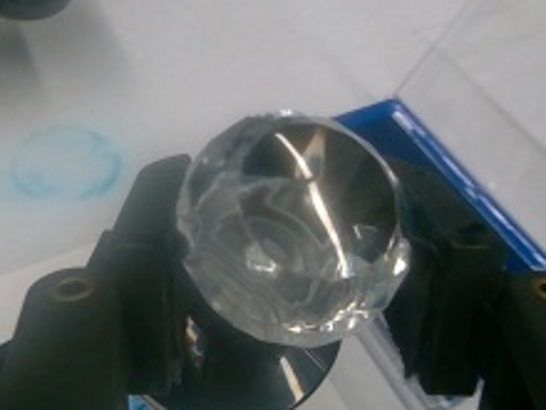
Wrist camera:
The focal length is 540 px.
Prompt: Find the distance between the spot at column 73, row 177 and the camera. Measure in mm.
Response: about 239 millimeters

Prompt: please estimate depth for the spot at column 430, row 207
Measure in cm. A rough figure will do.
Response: about 9 centimeters

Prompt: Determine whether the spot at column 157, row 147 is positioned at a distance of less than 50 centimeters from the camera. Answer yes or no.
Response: yes

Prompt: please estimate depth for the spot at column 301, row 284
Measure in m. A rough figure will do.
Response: about 0.08 meters

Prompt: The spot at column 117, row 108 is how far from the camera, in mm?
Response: about 268 millimeters

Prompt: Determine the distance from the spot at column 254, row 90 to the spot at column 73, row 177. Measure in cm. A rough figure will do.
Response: about 11 centimeters

